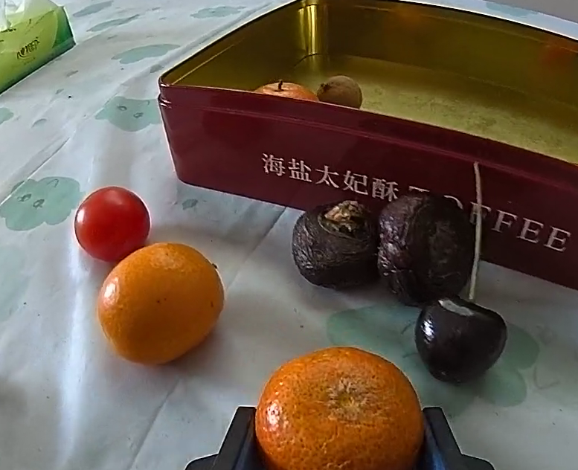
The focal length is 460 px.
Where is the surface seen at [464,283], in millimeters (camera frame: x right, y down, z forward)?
(58, 15, 144)

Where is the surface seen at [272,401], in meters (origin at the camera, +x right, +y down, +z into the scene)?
(-0.004, 0.038, 0.102)

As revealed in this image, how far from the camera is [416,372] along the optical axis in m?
0.132

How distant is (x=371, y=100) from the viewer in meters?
0.268

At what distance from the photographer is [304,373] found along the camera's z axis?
10.3 cm

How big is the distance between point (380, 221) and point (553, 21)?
1.434 feet

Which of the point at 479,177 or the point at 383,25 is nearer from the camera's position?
the point at 479,177

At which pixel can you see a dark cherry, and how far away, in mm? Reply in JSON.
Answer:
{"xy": [458, 339], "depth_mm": 120}

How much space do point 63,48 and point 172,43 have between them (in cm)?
15.3

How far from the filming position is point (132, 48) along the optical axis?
40.1 centimetres

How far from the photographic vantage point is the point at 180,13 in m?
0.484

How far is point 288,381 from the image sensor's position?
10.3 cm

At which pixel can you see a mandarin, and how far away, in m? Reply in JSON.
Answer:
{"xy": [339, 426], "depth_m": 0.091}

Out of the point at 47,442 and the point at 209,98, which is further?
the point at 209,98

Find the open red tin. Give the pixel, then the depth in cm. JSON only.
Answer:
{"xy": [416, 178], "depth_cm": 15.7}

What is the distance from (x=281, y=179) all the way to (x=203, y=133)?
0.131 feet

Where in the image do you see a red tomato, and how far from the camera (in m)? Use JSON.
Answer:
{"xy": [112, 224], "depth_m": 0.169}

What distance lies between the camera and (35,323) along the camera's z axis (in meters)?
0.162

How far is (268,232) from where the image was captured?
7.32 inches

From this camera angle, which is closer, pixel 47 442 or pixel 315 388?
pixel 315 388

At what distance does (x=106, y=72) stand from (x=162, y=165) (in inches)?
7.44

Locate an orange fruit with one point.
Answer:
(286,90)
